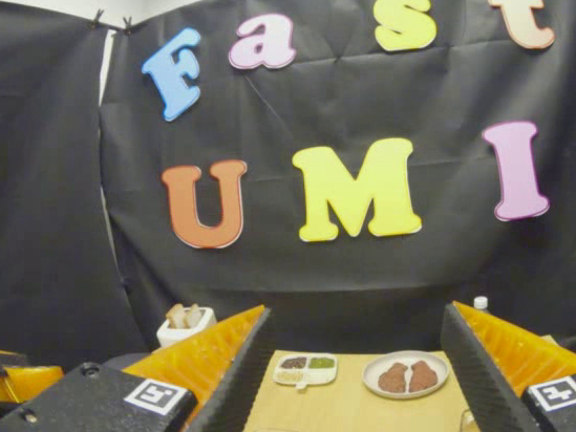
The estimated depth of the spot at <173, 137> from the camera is 108.3 cm.
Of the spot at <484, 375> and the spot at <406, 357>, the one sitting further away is the spot at <406, 357>.
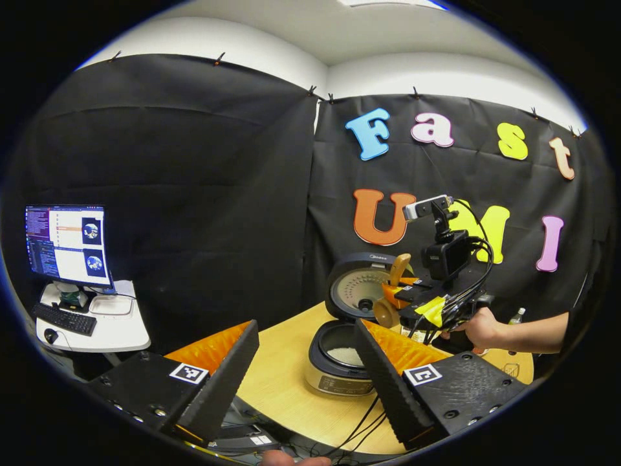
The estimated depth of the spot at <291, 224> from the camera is 108.3 cm.
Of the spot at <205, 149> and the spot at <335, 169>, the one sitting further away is the spot at <335, 169>.
